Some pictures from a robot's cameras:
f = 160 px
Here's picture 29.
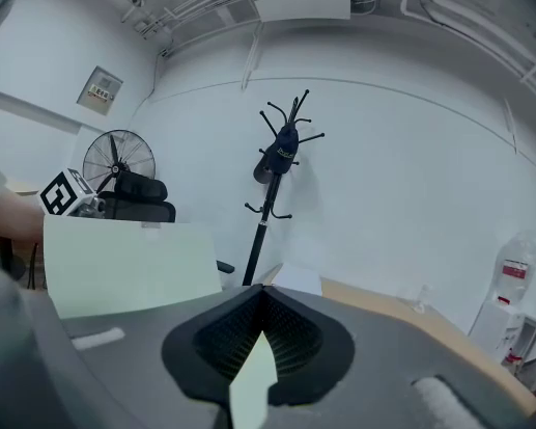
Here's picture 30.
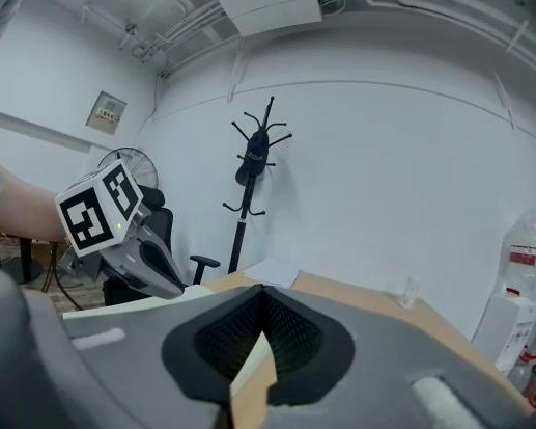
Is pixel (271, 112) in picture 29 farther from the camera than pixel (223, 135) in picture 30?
no

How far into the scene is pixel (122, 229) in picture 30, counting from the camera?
110 mm

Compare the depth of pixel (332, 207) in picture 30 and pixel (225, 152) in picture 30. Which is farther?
pixel (225, 152) in picture 30

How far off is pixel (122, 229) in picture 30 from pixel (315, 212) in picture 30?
899 mm

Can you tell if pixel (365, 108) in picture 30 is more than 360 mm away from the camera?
yes

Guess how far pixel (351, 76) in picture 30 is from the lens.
851 mm

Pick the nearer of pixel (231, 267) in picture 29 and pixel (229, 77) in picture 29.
pixel (231, 267) in picture 29

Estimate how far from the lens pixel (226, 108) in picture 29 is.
1148 mm

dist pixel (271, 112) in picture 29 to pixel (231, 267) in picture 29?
1083 mm

